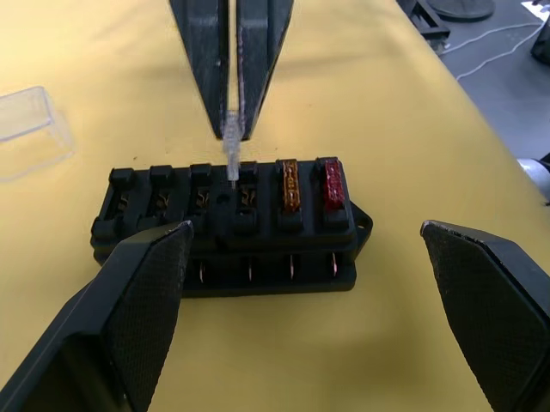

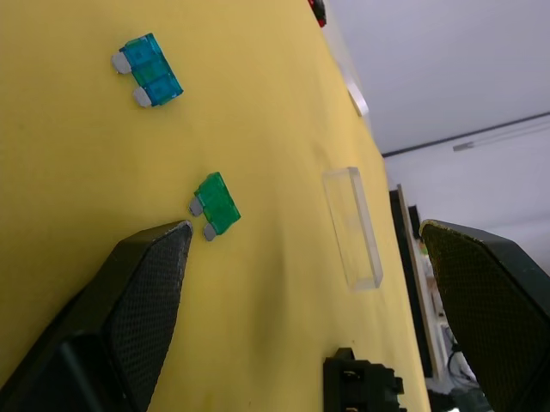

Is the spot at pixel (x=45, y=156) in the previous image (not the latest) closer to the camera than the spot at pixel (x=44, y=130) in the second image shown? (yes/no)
no
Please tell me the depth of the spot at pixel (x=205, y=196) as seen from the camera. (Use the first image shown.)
4.9 in
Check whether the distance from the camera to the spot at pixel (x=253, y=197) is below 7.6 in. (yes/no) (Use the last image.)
yes
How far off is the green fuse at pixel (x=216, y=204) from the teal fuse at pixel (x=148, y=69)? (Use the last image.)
1.8 in
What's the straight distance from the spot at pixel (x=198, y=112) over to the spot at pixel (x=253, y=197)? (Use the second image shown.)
1.6 in
